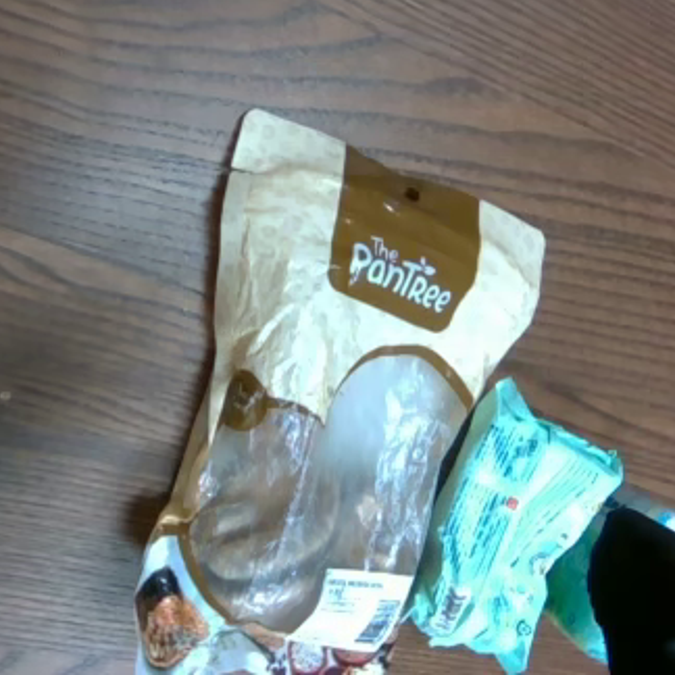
[request] Right or left: which way to slide the gripper toward the teal packet located at column 530, row 484?
a. left
b. right
[reply] b. right
[request] How far must you still advance to be level with the brown pouch located at column 378, row 267?
a. 8.3 centimeters
b. 35.4 centimeters
c. 17.1 centimeters
d. 4.0 centimeters
[reply] c. 17.1 centimeters
[request] How far ahead of the fingertips, in the direction they point, is the teal packet located at column 530, row 484?
a. 11.2 centimeters
b. 16.0 centimeters
c. 32.8 centimeters
d. 23.0 centimeters
[reply] b. 16.0 centimeters
[request] lateral delta fingertips to the brown pouch located at column 378, row 267
a. right 4.9 centimeters
b. left 4.9 centimeters
[reply] a. right 4.9 centimeters
